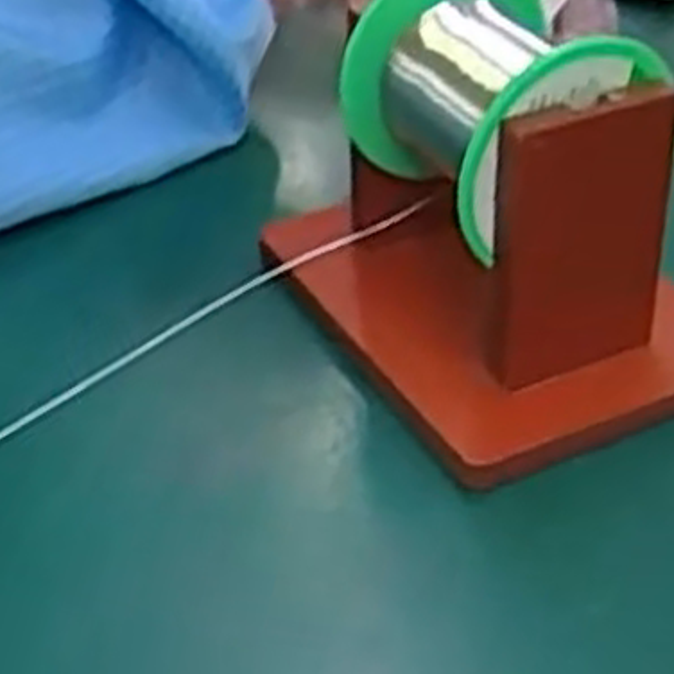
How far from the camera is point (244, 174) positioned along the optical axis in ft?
1.769

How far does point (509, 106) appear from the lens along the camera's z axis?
34.4cm

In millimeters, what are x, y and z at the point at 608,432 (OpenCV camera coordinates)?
(76, 27, 375)

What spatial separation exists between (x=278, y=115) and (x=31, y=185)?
0.412ft

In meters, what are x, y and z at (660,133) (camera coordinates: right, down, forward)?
(0.085, -0.053, 0.356)

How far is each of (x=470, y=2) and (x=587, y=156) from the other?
2.86 inches

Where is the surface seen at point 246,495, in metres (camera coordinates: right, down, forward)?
(-0.025, 0.043, 0.368)

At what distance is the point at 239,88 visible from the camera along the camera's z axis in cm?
50.7

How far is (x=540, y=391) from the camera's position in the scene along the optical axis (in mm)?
377

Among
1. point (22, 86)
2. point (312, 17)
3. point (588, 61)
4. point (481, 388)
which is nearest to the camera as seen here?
point (588, 61)

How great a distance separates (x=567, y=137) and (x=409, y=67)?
7.5 centimetres

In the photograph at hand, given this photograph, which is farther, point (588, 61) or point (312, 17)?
point (312, 17)

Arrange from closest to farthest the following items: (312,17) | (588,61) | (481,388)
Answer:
(588,61) < (481,388) < (312,17)

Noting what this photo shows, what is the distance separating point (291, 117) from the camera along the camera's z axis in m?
0.564

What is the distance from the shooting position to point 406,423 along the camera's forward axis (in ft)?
1.251

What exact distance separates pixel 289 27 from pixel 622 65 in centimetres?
27.5

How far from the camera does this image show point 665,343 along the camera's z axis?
1.312ft

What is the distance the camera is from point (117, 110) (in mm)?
496

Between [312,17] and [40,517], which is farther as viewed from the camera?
[312,17]

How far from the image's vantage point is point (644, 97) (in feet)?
1.142

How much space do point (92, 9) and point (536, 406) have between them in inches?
9.02

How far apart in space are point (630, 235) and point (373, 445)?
0.092 metres

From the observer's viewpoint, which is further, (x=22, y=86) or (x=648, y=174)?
(x=22, y=86)
